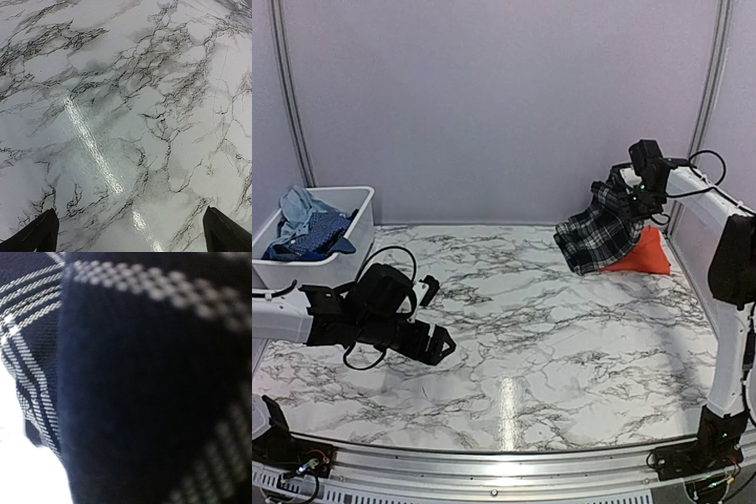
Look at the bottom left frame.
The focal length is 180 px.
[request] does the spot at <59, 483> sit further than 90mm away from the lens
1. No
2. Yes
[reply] 2.
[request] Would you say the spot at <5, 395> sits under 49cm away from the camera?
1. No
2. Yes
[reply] 2.
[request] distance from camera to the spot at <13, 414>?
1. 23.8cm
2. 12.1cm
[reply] 1.
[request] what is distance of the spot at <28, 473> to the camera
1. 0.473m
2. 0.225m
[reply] 2.
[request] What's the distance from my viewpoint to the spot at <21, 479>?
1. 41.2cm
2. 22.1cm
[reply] 2.
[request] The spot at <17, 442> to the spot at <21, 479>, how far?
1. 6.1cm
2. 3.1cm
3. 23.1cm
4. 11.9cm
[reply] 1.
